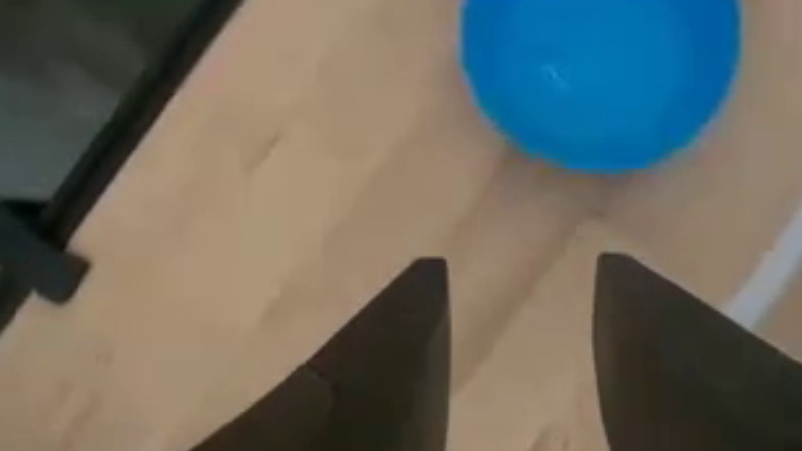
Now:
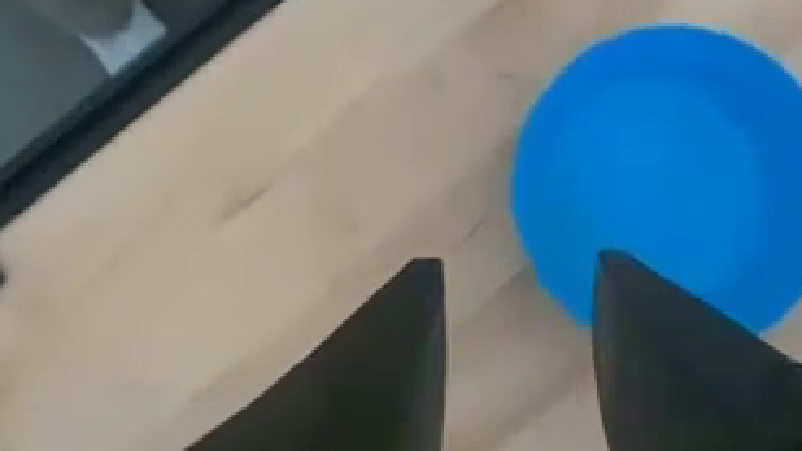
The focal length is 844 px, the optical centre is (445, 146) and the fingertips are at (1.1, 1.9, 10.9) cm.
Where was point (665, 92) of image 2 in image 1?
out of view
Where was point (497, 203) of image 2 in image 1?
[468, 98]
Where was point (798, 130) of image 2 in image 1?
out of view
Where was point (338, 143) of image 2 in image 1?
[327, 85]
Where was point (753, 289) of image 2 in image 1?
[686, 109]
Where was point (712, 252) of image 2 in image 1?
[647, 87]
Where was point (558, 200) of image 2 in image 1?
[514, 80]
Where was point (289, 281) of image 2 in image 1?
[315, 206]
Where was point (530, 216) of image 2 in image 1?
[495, 100]
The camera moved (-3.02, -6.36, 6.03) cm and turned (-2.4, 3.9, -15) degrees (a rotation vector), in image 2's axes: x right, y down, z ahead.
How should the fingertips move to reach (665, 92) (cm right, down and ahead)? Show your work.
Match in image 1: out of view, so can't triangulate
Depth by eye ≈ 34.0 cm
Right of the camera = (x - centre x) × depth / focal length = (665 - 445) × 34.0 / 844 = 8.9 cm
Down from the camera = (y - centre y) × depth / focal length = (92 - 146) × 34.0 / 844 = -2.2 cm
From the fingertips = (right, down, depth) - fingertips = (8.9, -2.2, 34.0) - (1.1, 1.9, 10.9) = (7.8, -4.1, 23.1) cm
Would the fingertips close on that exact spot? no
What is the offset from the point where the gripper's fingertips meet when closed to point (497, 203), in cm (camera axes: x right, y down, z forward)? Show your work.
Match in image 1: (468, 98)
Lens distortion: small
With the camera's turn undone = (468, 98) rotated by (2.4, -3.9, 15) degrees = (427, 63)
Parallax in y = 63 - 203 = -140 px
Pixels from centre = 63 - 146 = -83 px
Depth = (focal length × move down - pixels from centre × move ahead) / parallax = (844 × (-6.36) - (-83) × 6.03) / (-140) = (-5367.84 - (-500.49)) / (-140) = -4867.35 / (-140) = 34.8 cm
Right of the camera = (x - centre x) × depth / focal length = (497 - 445) × 34.8 / 844 = 2.1 cm
Down from the camera = (y - centre y) × depth / focal length = (203 - 146) × 34.8 / 844 = 2.4 cm
From the fingertips = (right, down, depth) - fingertips = (2.1, 2.4, 34.8) - (1.1, 1.9, 10.9) = (1.0, 0.5, 23.9) cm
Would the fingertips close on that exact spot? no
